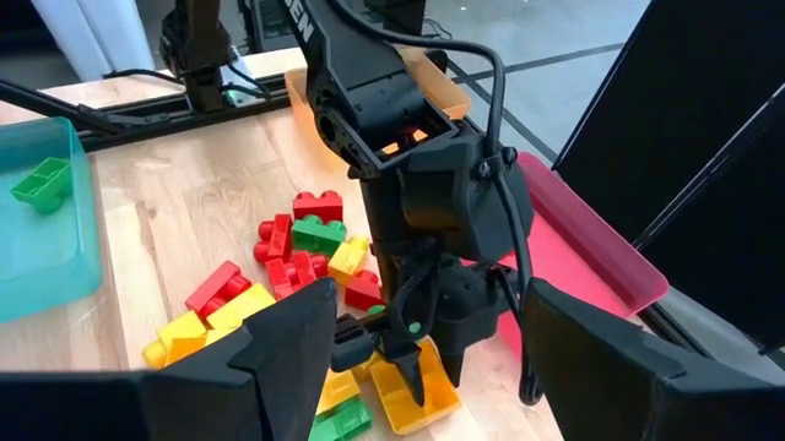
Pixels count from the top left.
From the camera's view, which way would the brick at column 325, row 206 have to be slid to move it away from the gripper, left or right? Left.
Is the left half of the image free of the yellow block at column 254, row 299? No.
